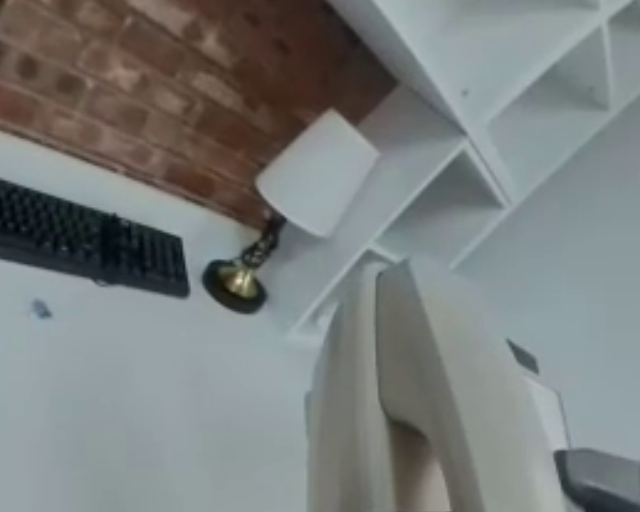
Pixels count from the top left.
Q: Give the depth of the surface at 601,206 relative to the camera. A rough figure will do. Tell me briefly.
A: Roughly 889mm.
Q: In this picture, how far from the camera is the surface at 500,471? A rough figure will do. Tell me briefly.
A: Around 61mm.
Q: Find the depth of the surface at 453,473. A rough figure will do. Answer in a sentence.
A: The depth is 64mm.
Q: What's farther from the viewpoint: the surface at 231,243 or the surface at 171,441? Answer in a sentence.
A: The surface at 231,243 lies farther out.
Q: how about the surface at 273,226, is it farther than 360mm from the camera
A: Yes.
